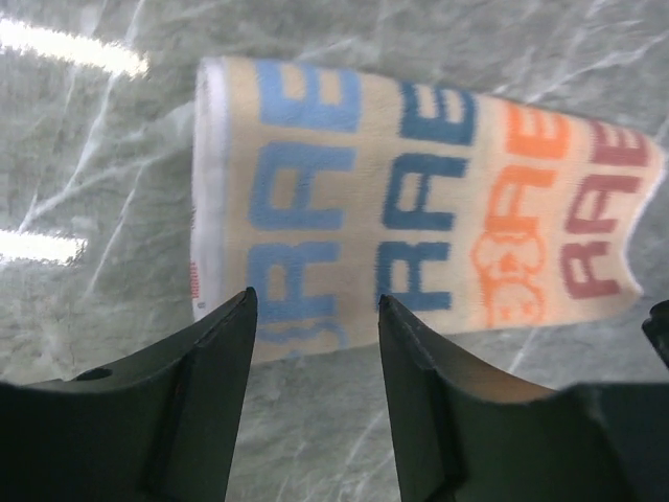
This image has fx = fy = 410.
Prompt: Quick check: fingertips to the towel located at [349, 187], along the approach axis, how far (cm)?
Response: Around 5.0 centimetres.

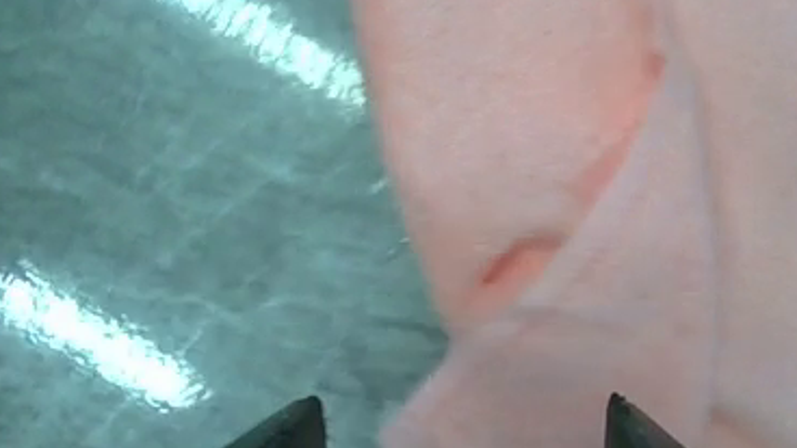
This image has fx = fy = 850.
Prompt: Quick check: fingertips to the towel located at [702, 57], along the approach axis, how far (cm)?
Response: Around 12.7 centimetres.

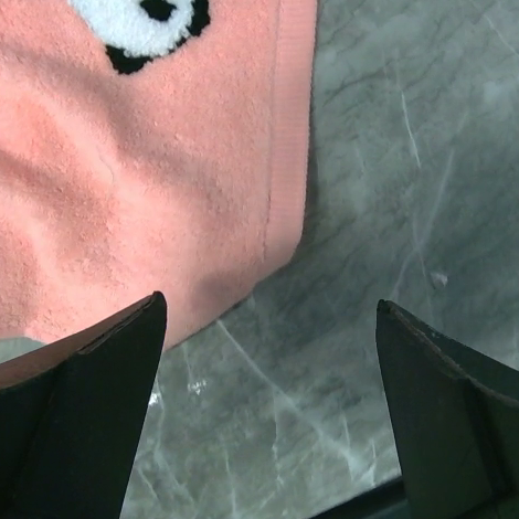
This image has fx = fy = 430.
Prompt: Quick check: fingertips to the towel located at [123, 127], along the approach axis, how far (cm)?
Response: Around 7.2 centimetres.

